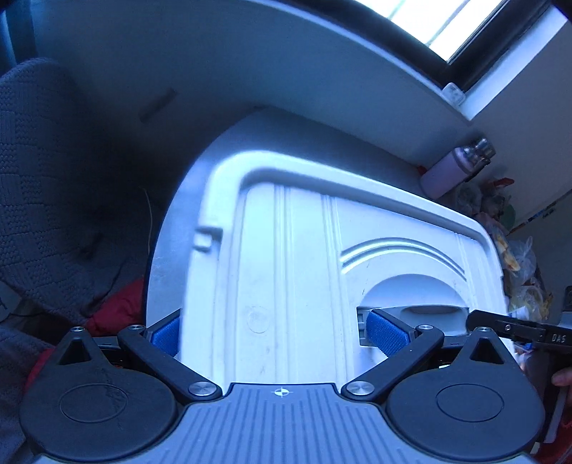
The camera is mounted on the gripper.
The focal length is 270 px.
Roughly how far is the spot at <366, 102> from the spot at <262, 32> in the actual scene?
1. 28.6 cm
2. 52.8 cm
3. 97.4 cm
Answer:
1.
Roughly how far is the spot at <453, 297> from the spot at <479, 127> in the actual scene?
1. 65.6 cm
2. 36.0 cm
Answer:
1.
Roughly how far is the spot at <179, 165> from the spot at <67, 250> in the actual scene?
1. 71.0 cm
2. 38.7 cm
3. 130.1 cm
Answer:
2.
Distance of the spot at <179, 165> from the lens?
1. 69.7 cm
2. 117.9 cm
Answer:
1.
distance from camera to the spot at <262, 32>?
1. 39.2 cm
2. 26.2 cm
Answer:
1.
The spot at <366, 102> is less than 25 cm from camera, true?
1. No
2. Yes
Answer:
1.
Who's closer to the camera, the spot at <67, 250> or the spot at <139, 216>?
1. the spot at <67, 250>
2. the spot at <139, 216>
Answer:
1.
